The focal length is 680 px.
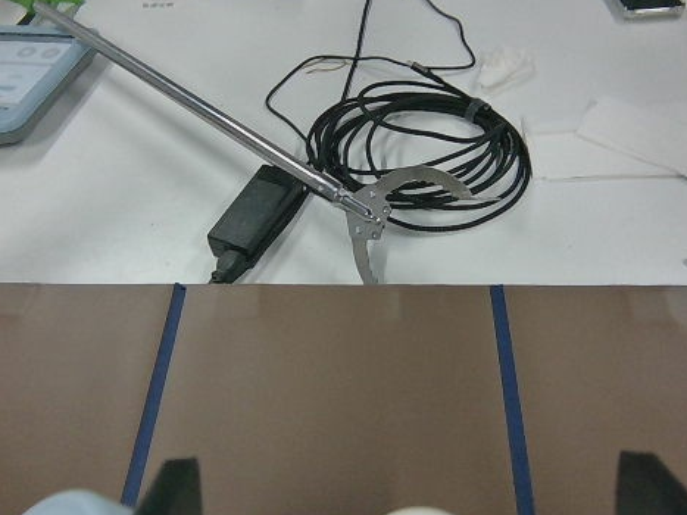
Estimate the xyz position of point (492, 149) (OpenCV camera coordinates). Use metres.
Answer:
(0.150, -0.109, 0.679)

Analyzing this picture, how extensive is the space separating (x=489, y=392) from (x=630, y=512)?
303mm

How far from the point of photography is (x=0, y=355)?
49.1cm

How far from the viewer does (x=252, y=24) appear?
89.6cm

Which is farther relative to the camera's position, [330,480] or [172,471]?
[330,480]

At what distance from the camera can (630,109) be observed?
2.365 feet

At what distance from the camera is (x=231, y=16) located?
35.90 inches

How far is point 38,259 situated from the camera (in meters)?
0.65

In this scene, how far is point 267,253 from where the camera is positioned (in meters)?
0.62

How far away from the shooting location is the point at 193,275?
0.62 meters

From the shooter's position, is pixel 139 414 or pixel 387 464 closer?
pixel 387 464

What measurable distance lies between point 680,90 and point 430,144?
0.29m

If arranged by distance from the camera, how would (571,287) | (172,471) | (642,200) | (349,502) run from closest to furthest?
(172,471), (349,502), (571,287), (642,200)

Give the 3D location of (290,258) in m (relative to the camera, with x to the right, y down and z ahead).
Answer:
(-0.048, 0.000, 0.620)

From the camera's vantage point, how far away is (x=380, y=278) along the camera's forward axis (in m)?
0.60

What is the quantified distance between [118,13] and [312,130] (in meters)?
0.42

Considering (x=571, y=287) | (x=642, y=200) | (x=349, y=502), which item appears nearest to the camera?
(x=349, y=502)

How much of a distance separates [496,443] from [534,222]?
27.2 centimetres

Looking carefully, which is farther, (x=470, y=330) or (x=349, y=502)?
(x=470, y=330)

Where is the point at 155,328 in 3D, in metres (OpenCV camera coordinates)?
(-0.135, 0.051, 0.494)

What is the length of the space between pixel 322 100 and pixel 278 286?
0.33 meters

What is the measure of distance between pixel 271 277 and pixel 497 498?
0.29 m

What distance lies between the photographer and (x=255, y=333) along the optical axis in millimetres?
484
